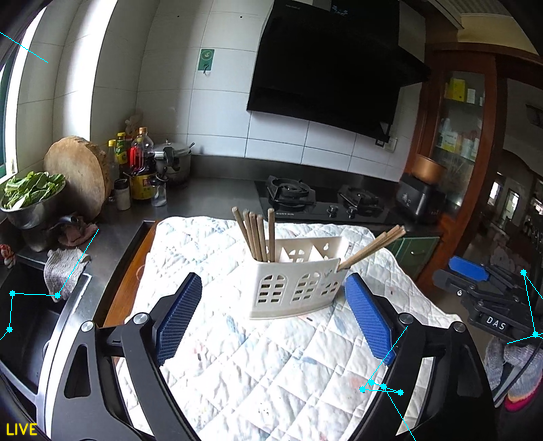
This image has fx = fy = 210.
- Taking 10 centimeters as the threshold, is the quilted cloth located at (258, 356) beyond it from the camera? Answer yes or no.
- yes
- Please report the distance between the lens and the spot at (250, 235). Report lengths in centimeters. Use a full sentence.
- The range from the camera to the spot at (250, 235) is 25.3 centimeters.
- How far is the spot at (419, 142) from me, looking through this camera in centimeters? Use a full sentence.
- The camera is separated from the spot at (419, 142) by 117.6 centimeters.
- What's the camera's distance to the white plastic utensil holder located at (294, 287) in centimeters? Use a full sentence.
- Relative to the camera, the white plastic utensil holder located at (294, 287) sits at a depth of 33.2 centimeters.
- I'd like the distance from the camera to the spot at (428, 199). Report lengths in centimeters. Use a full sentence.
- The distance between the camera and the spot at (428, 199) comes out to 93.7 centimeters.
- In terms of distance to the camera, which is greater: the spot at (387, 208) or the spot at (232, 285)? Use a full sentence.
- For the spot at (387, 208) versus the spot at (232, 285), the deeper object is the spot at (387, 208).
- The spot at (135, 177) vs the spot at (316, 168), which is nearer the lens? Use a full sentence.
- Between the spot at (135, 177) and the spot at (316, 168), the one that comes first in depth is the spot at (135, 177).
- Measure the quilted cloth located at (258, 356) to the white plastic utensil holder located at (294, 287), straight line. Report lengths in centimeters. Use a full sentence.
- The straight-line distance between the quilted cloth located at (258, 356) and the white plastic utensil holder located at (294, 287) is 13.3 centimeters.
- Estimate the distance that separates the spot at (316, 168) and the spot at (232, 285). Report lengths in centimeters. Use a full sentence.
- Between the spot at (316, 168) and the spot at (232, 285), the distance is 95.1 centimeters.
